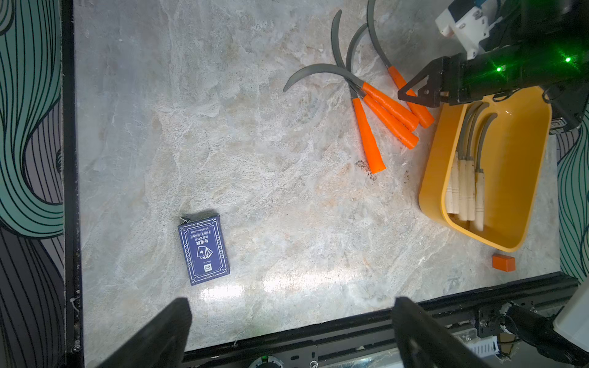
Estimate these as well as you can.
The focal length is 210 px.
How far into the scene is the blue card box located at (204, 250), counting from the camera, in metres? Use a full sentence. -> The blue card box located at (204, 250) is at a depth of 0.324 metres.
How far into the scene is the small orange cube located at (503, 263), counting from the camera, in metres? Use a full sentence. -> The small orange cube located at (503, 263) is at a depth of 0.497 metres.
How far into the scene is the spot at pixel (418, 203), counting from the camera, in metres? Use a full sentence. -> The spot at pixel (418, 203) is at a depth of 0.447 metres.
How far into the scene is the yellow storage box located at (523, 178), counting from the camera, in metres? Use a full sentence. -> The yellow storage box located at (523, 178) is at a depth of 0.472 metres.
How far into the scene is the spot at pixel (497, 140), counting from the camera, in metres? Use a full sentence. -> The spot at pixel (497, 140) is at a depth of 0.516 metres.
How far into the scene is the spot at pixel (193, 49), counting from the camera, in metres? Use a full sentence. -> The spot at pixel (193, 49) is at a depth of 0.339 metres.
